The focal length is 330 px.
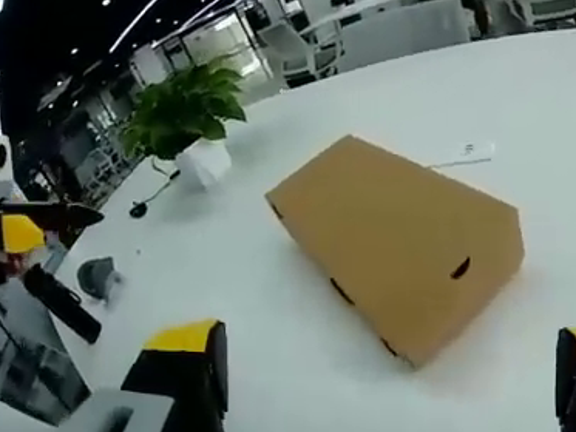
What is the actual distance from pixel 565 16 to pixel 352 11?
2.143 m

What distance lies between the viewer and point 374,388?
27.5cm

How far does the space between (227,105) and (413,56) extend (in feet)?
1.929

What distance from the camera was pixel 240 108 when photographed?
81.4cm

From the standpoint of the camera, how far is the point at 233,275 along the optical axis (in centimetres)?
52.0

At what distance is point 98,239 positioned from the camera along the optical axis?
1.144 metres

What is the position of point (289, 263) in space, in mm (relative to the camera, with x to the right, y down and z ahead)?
(1, 68, 470)

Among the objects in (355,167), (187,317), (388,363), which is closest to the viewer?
(388,363)

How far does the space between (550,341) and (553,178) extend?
0.738ft

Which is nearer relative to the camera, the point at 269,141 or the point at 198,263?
the point at 198,263

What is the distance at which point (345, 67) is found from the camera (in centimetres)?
109.3

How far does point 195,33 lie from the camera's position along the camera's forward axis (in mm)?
5286

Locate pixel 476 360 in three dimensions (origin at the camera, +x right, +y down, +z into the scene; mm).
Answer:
(158, 136, 235)

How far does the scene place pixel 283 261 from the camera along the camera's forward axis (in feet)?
1.575

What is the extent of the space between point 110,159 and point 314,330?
625.1 centimetres

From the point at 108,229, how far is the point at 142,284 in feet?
2.039

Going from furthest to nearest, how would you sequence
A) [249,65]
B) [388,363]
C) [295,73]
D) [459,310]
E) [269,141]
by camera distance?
[249,65] → [295,73] → [269,141] → [388,363] → [459,310]

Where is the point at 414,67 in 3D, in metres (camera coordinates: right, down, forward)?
(0.341, -0.422, 0.794)

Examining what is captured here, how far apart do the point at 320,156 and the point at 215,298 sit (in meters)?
0.276

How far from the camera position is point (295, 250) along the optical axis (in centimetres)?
48.3

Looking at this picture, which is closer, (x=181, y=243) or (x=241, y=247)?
(x=241, y=247)

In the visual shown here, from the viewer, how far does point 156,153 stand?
751 millimetres

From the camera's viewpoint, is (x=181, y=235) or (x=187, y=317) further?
(x=181, y=235)
